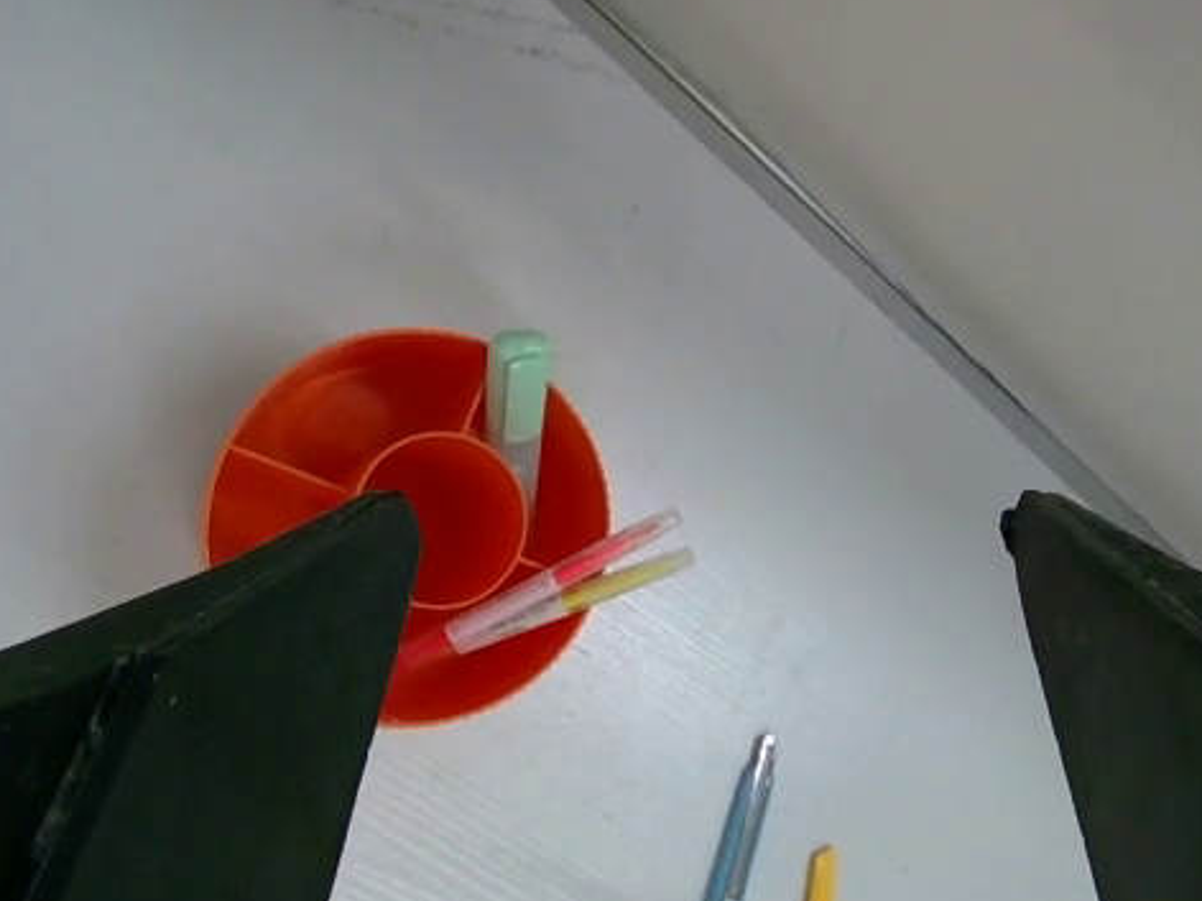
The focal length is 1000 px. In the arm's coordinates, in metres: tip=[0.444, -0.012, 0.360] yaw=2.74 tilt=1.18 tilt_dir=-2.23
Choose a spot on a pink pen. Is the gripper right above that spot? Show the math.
Pink pen: at (447, 641)
Where the gripper would land: (322, 585)
Gap right in the picture ~ 0.037 m
Gap up in the picture ~ -0.023 m
Picture right, in the arm's axes = (cos(yaw), sin(yaw)) = (cos(2.74), sin(2.74)) = (-0.920, 0.391)
Picture up, in the arm's axes = (-sin(yaw), cos(yaw)) = (-0.391, -0.920)
Move = gap right * picture right + gap up * picture up = 0.037 * (-0.920, 0.391) + (-0.023) * (-0.391, -0.920) = (-0.025, 0.036) m
Target = tip + move = (0.444, -0.012) + (-0.025, 0.036) = (0.419, 0.024) m
Length of the move = sqrt((-0.025)**2 + 0.036**2) = 0.044 m
Lined up (within 0.02 m)? 0.044 >= 0.02, so no
